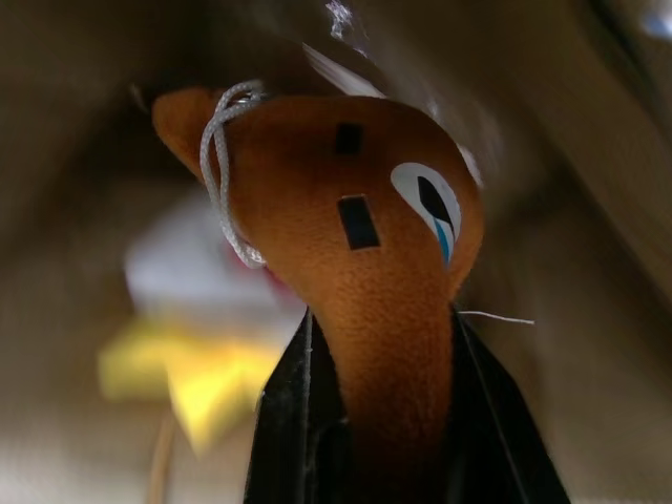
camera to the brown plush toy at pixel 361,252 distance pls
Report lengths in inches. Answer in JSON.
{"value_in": 2.8}

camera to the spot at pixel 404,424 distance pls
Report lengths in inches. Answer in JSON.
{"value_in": 2.4}

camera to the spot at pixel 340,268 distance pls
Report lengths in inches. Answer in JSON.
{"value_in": 2.7}

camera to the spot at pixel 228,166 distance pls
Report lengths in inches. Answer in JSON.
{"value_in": 3.9}

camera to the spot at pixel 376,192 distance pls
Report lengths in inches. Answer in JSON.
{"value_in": 3.2}

